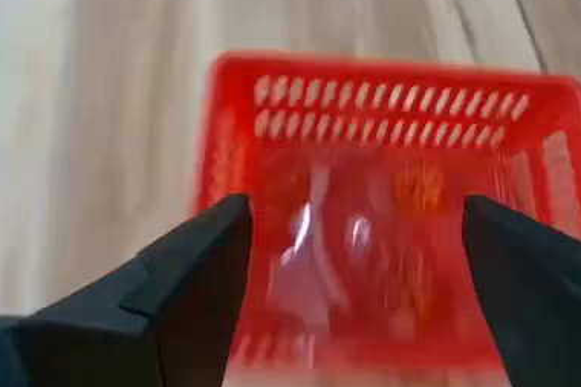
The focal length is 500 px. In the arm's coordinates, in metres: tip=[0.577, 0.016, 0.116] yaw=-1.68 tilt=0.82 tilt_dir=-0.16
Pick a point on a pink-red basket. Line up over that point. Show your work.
Pink-red basket: pixel (399, 199)
Spot straight below the gripper: (328, 300)
Offset right in the picture ≈ 0.034 m
Offset up in the picture ≈ 0.045 m
Picture right, in the arm's axes = (cos(yaw), sin(yaw)) = (cos(-1.68), sin(-1.68)) = (-0.109, -0.994)
Picture up, in the arm's axes = (-sin(yaw), cos(yaw)) = (0.994, -0.109)
Move = offset right × picture right + offset up × picture up = 0.034 × (-0.109, -0.994) + 0.045 × (0.994, -0.109) = (0.041, -0.039) m
Target = tip + move = (0.577, 0.016) + (0.041, -0.039) = (0.618, -0.023) m
Length of the move = √(0.041² + (-0.039)²) = 0.057 m
Already lined up (within 0.02 m)? 0.057 ≥ 0.02, so no
